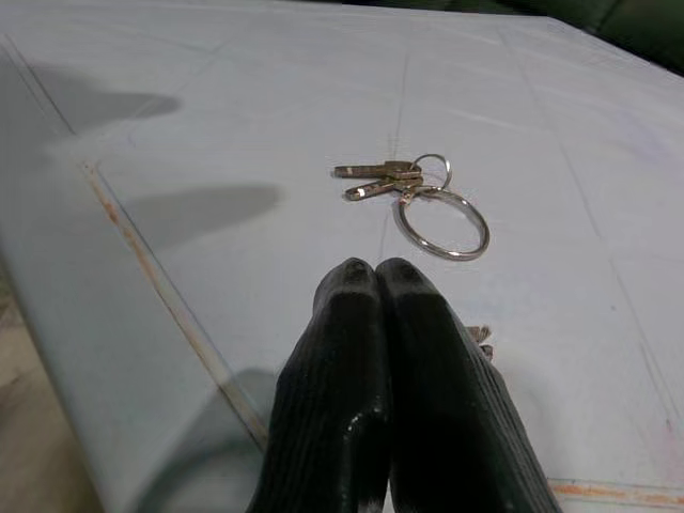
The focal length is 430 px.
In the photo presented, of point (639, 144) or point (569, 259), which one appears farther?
point (639, 144)

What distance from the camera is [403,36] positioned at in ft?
1.192

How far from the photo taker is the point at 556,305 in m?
0.167

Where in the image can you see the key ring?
[440, 222]

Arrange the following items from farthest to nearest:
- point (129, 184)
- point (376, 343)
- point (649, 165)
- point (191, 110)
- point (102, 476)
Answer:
1. point (649, 165)
2. point (191, 110)
3. point (129, 184)
4. point (102, 476)
5. point (376, 343)

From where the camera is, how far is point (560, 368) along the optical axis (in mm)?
147

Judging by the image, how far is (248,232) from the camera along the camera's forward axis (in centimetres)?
16.0

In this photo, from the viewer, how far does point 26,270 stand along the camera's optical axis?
134 millimetres

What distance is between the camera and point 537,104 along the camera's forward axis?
0.324m

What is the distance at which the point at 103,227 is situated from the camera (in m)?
0.152

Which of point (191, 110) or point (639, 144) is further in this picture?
point (639, 144)

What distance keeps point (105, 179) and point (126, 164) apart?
1.2 centimetres

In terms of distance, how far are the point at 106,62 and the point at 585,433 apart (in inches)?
10.50

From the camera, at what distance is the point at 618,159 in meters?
0.283

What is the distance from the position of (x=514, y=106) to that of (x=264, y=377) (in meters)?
0.273

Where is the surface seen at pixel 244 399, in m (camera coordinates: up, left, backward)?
(-0.040, 0.027, -0.118)

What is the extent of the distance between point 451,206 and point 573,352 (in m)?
0.077

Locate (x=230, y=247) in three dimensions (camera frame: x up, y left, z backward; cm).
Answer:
(0.2, 4.0, -15.4)
